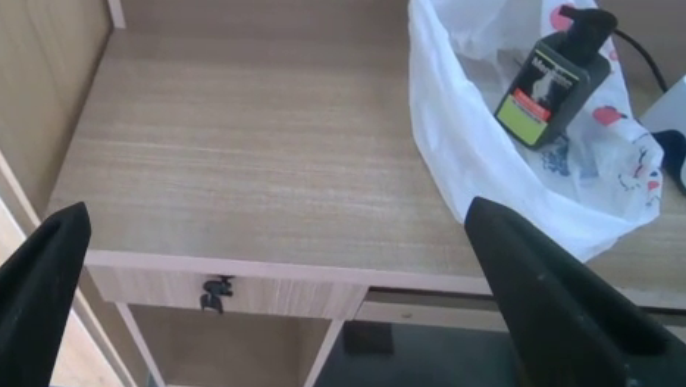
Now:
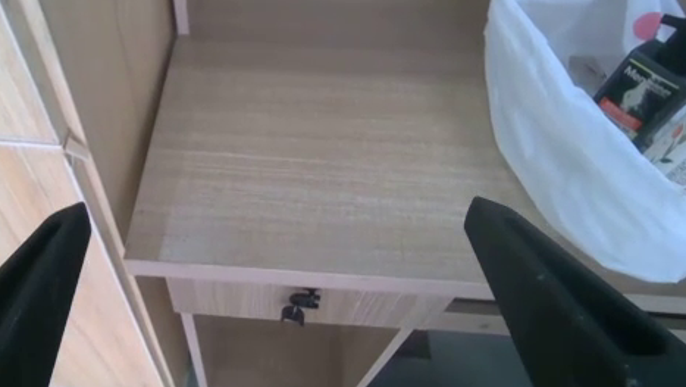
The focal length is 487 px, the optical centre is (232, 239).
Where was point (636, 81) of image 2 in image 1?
[542, 72]
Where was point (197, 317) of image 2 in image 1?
[132, 306]
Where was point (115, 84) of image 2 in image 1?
[27, 74]
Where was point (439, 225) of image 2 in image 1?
[350, 214]
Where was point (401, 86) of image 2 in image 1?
[329, 78]
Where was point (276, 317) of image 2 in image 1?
[198, 305]
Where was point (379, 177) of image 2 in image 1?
[296, 167]
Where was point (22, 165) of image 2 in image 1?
out of view
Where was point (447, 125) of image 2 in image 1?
[369, 117]
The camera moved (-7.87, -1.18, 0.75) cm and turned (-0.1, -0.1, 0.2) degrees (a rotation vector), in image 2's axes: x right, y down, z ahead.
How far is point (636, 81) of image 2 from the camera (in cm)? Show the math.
Match in image 1: (542, 72)
Lens distortion: small
Corrected for the turn = (542, 72) rotated by (0.1, 0.1, -0.2) degrees = (543, 70)
Shift in x = 543 - 636 = -93 px
Pixels from centre = 543 - 232 = 311 px
Depth = (focal length * move right - pixels from centre * move ahead) / shift = (487 * (-7.87) - 311 * 0.75) / (-93) = (-3832.69 - 233.25) / (-93) = -4065.94 / (-93) = 43.7 cm
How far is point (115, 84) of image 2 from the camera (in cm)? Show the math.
Match in image 1: (27, 74)
Lens distortion: small
Corrected for the turn = (27, 74) rotated by (0.1, 0.1, -0.2) degrees = (27, 74)
Shift in x = 27 - 115 = -88 px
Pixels from centre = 27 - 232 = -205 px
Depth = (focal length * move right - pixels from centre * move ahead) / shift = (487 * (-7.87) - (-205) * 0.75) / (-88) = (-3832.69 - (-153.75)) / (-88) = -3678.94 / (-88) = 41.8 cm
